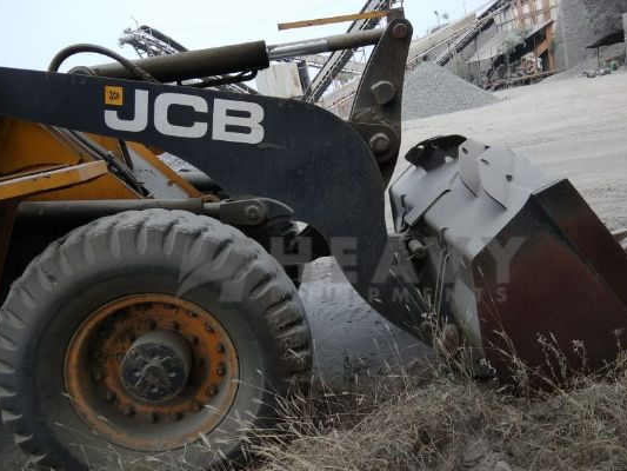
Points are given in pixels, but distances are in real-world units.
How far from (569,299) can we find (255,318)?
1.26 m

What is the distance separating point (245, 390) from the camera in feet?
8.91

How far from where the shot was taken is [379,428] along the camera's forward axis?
2.73m

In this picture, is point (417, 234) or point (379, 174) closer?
point (379, 174)

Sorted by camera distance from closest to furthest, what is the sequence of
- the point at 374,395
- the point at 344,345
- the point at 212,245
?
the point at 212,245 < the point at 374,395 < the point at 344,345

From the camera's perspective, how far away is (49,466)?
2716 mm

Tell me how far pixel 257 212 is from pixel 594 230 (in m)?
1.42

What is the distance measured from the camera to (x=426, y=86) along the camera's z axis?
26.7 metres

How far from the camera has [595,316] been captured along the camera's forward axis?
8.90ft

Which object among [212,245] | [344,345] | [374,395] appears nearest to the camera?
[212,245]

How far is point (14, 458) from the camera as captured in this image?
3373 mm

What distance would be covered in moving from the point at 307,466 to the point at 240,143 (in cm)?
138

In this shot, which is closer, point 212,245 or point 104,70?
point 212,245

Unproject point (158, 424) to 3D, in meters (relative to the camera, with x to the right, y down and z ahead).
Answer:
(-0.63, 0.77, 2.83)

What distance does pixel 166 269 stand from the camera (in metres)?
2.64

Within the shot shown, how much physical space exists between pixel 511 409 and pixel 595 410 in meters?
0.32

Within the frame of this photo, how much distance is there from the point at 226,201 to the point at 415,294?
3.16ft

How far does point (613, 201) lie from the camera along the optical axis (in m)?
6.70

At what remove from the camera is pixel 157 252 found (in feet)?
8.64

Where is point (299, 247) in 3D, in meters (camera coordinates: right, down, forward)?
(-0.07, 0.06, 3.61)

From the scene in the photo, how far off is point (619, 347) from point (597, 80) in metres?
28.0

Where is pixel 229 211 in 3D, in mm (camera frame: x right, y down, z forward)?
(-369, -107, 3057)

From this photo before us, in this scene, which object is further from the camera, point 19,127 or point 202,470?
point 19,127
